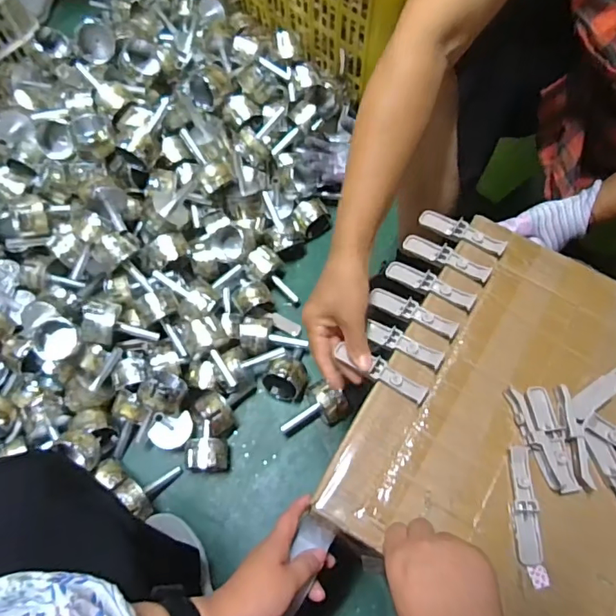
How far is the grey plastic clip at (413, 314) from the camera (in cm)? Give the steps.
Endpoints: (369, 294), (458, 331)
Actual size ≈ 10.1 cm
Apparent size = √((458 - 369)² + (331 - 294)²) = 96 px
Focal length ≈ 500 px
Distance = focal length × actual size / apparent size = 500 × 10.1 / 96 = 52.6 cm
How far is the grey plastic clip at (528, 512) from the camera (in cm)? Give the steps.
Endpoints: (519, 444), (529, 566)
Actual size ≈ 11.0 cm
Apparent size = √((529 - 519)² + (566 - 444)²) = 122 px
Distance = focal length × actual size / apparent size = 500 × 11.0 / 122 = 45.1 cm
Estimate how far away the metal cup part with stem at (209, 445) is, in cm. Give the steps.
Endpoints: (207, 419), (207, 473)
Actual size ≈ 8.0 cm
Apparent size = 473 - 419 = 54 px
Distance = focal length × actual size / apparent size = 500 × 8.0 / 54 = 74.1 cm
